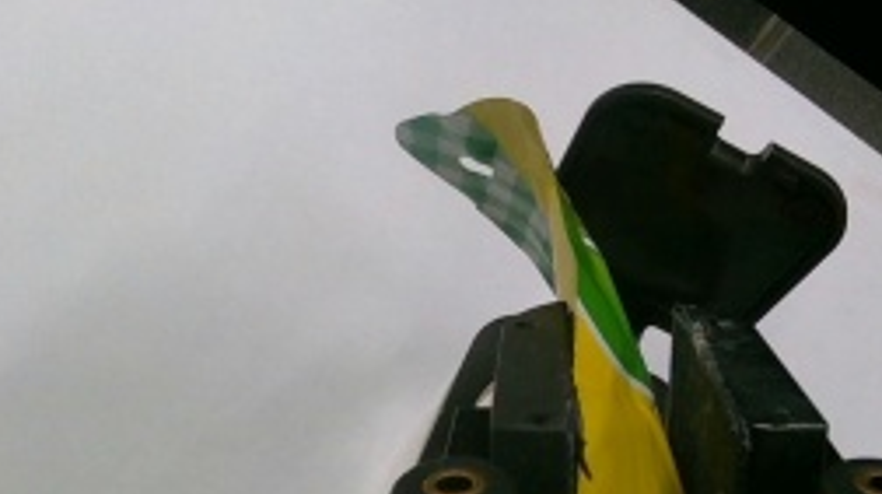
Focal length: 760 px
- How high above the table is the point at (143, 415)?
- 0.0 cm
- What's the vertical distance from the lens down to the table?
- 28.3 cm
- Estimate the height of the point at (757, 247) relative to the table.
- 13.4 cm
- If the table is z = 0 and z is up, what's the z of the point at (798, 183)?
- 15.5 cm
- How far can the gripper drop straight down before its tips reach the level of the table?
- 18.5 cm
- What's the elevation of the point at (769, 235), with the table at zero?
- 13.9 cm
